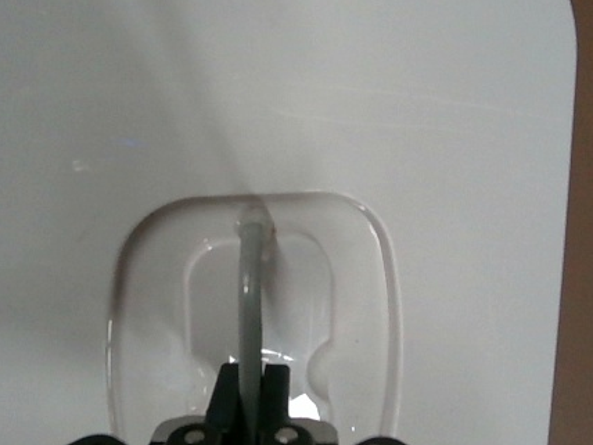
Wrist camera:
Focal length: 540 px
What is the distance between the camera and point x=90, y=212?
171 mm.

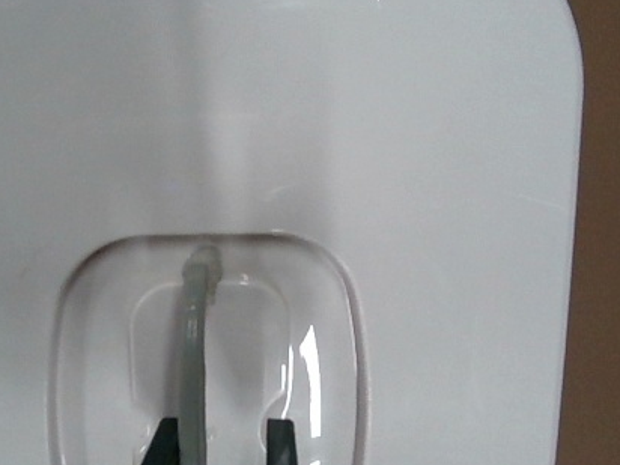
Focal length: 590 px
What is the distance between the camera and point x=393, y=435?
187 mm.

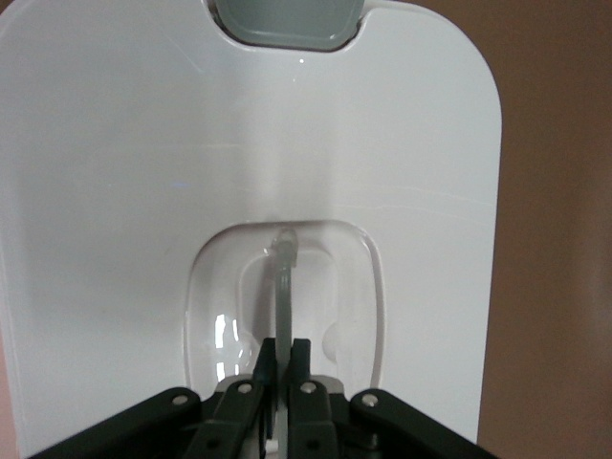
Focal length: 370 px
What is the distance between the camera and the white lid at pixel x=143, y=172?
174 mm.

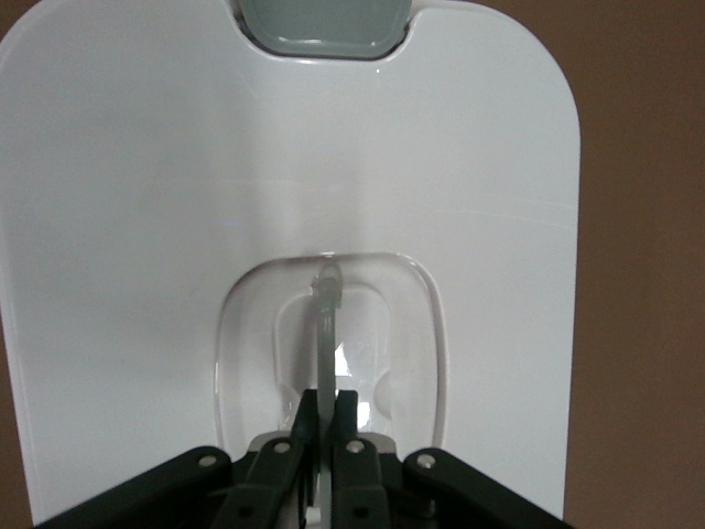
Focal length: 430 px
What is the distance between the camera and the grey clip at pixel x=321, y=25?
164 mm.

